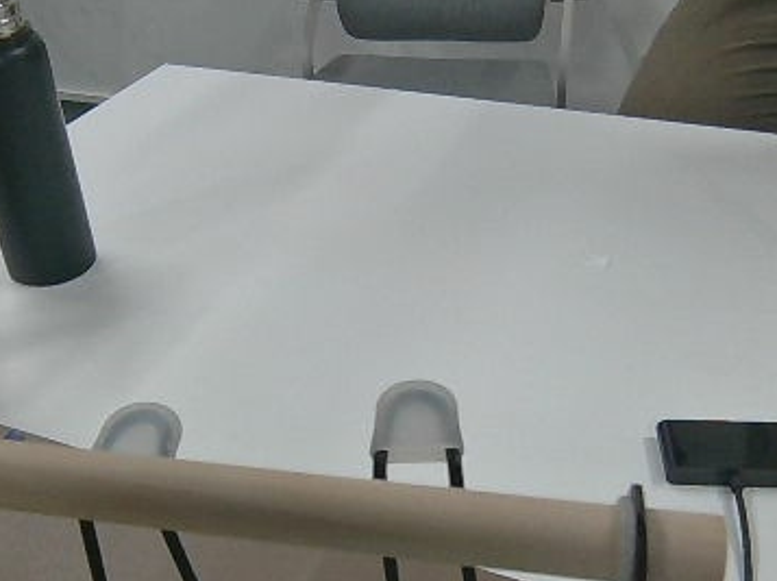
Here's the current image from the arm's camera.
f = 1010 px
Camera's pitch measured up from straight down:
58 degrees
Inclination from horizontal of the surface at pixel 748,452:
2 degrees
